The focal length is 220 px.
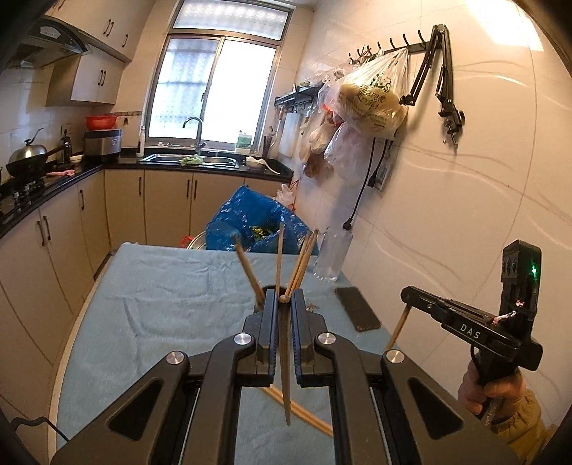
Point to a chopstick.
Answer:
[285, 376]

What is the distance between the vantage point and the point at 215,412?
4.3 centimetres

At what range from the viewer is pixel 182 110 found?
64.84 inches

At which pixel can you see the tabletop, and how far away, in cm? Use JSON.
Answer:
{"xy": [150, 286], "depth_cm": 43.6}

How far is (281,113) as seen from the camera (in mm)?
1663

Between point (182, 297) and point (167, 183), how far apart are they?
3.850 feet

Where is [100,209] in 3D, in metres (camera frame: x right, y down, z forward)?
(-1.327, -0.206, 1.159)

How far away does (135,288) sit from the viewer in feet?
1.35

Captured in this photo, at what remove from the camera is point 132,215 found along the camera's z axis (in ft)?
4.41

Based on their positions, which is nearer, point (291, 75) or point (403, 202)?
point (403, 202)

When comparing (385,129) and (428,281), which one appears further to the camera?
(385,129)

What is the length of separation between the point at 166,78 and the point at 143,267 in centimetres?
199.3

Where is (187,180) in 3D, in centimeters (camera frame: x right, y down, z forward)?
(-66.1, -39.6, 136.3)

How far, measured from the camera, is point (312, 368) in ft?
0.22

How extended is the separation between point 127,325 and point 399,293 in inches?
28.10

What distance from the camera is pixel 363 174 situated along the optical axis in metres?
0.77

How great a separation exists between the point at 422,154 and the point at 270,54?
6.292ft

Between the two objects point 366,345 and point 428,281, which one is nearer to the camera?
point 366,345

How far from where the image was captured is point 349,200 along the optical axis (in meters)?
0.89
